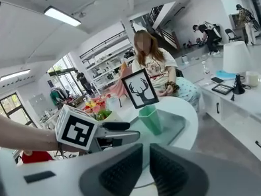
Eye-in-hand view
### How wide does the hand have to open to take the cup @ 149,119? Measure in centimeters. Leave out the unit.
5.1

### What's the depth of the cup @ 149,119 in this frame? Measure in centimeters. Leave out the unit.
30.4

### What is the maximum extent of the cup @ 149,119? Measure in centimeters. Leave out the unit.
10.2

